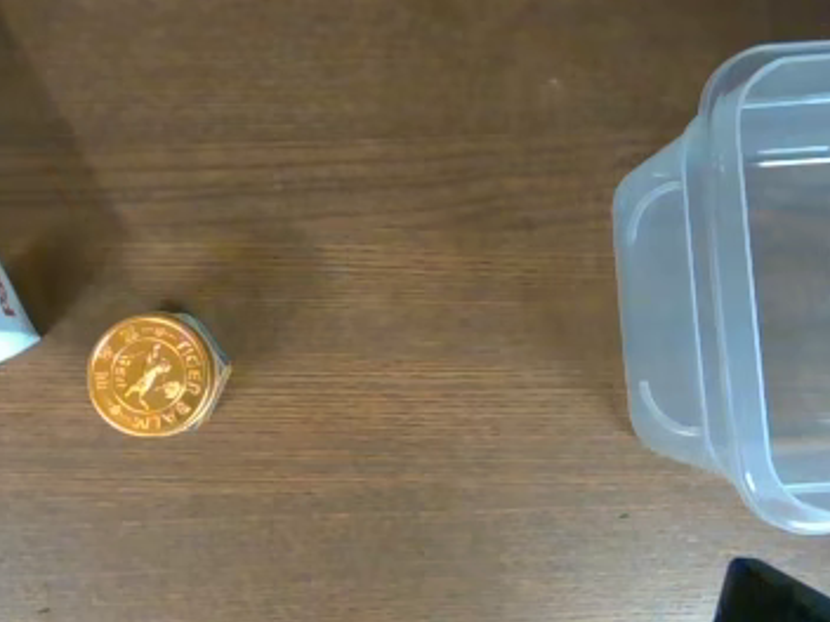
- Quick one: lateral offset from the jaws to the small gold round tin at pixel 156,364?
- 60 mm left
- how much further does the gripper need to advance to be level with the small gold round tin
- 139 mm
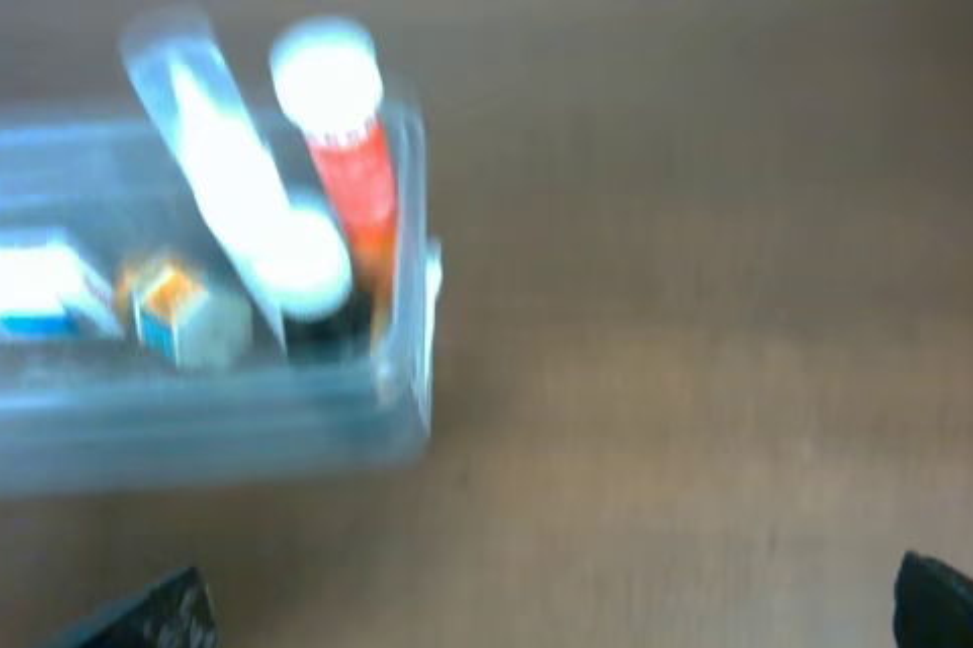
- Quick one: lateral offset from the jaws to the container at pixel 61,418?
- 159 mm left
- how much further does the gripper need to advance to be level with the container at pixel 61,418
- 121 mm
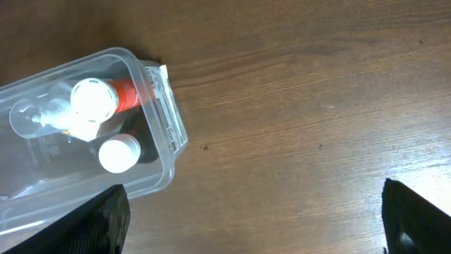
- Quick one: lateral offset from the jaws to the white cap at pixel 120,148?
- 103 mm left
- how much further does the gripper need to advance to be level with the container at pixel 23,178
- 236 mm
